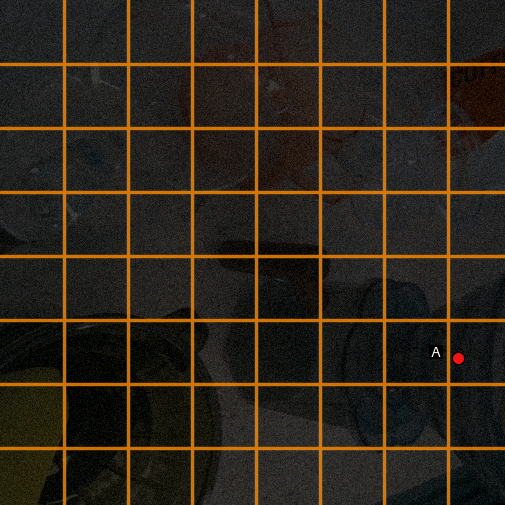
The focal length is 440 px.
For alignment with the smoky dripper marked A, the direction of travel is right.
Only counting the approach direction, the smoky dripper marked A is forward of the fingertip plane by 7.0 centimeters.
